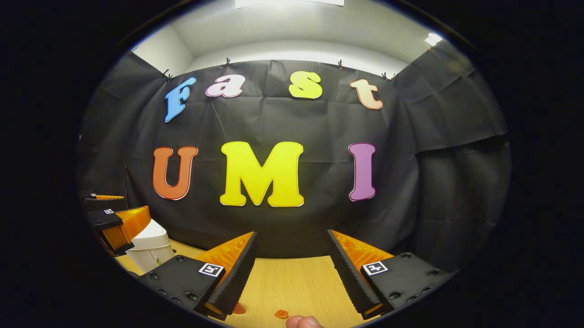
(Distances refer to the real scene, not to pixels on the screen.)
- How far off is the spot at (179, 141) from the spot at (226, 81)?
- ~0.459 metres
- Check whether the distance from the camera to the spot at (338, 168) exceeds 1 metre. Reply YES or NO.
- NO
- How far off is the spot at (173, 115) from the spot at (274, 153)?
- ~0.602 metres
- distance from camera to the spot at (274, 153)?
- ~0.576 metres
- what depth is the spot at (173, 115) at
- ~0.521 metres
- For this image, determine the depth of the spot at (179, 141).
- ~0.533 metres
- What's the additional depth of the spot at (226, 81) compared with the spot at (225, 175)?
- ~0.086 metres
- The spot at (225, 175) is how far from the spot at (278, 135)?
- ~0.289 metres
